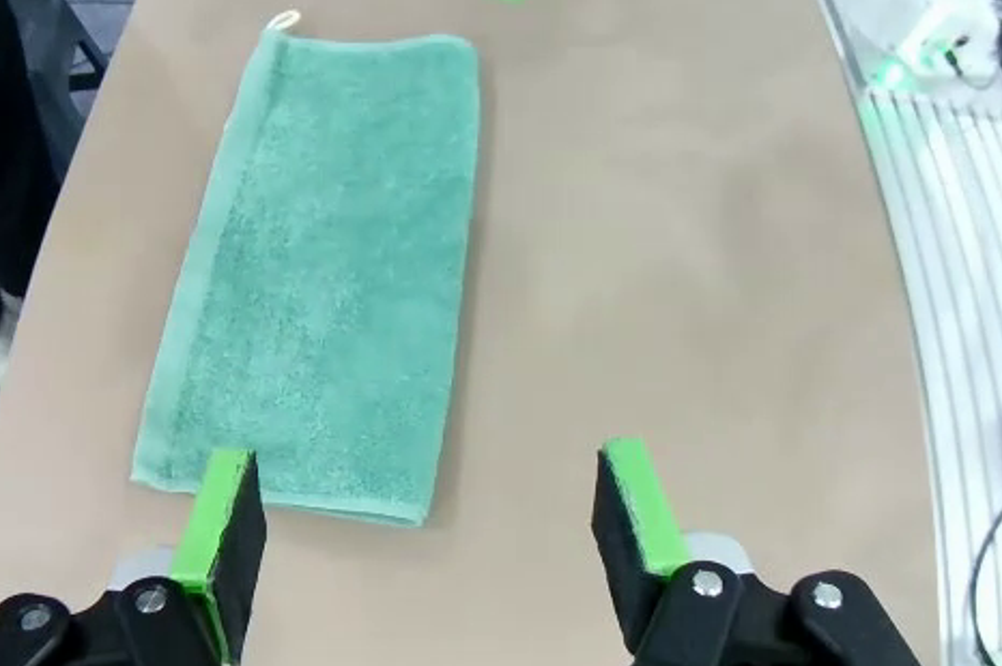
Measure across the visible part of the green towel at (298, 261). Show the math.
Physical size: about 17.9 cm
Endpoints: (189, 245), (461, 285)
Size in pixels = sqrt((461 - 189)^2 + (285 - 245)^2) = 275 px
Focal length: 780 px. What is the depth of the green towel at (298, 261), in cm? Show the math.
Distance = focal length * physical size / size in pixels = 780 * 17.9 / 275 = 50.8 cm
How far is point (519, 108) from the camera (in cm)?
54.9
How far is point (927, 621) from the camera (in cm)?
37.0
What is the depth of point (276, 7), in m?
0.603
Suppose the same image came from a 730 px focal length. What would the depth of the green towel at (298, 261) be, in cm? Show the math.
Distance = focal length * physical size / size in pixels = 730 * 17.9 / 275 = 47.5 cm
